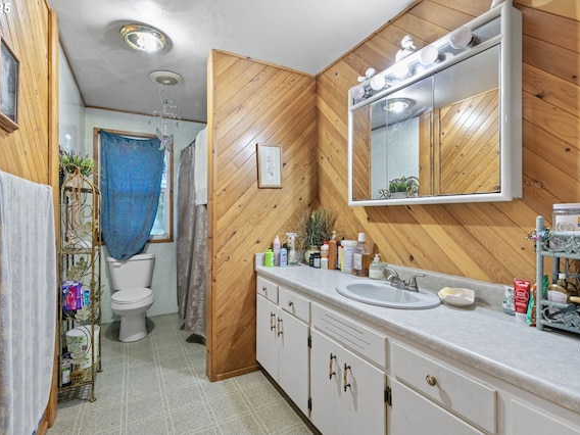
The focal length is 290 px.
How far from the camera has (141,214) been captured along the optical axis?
131 inches

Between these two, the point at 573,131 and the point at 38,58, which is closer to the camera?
the point at 573,131

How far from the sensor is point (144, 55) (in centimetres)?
225

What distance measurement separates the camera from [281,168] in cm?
242

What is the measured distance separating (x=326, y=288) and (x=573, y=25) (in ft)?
5.05

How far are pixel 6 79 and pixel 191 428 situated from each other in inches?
76.7

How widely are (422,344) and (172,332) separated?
2.79 meters

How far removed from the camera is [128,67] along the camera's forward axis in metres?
2.43

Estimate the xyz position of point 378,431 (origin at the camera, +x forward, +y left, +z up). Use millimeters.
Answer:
(1183, -364, -882)

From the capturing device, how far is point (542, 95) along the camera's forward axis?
1.19m

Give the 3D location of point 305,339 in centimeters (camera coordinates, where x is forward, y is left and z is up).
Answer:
(167, -9, -71)

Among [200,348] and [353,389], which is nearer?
[353,389]

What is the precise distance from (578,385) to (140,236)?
354 cm

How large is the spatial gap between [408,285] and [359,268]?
411 mm

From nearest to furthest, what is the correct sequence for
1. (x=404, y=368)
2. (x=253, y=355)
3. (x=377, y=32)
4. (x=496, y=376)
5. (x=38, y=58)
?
(x=496, y=376), (x=404, y=368), (x=38, y=58), (x=377, y=32), (x=253, y=355)

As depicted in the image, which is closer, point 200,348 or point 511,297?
point 511,297

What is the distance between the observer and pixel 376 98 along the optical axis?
189 cm

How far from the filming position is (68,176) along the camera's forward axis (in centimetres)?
206

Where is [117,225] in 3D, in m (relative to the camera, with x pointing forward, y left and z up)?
(3.19, 1.91, -0.09)

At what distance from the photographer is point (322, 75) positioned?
98.6 inches

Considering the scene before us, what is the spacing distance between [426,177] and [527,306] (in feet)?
2.52

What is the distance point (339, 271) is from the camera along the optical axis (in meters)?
2.08

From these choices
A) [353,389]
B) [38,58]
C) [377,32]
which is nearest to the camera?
[353,389]
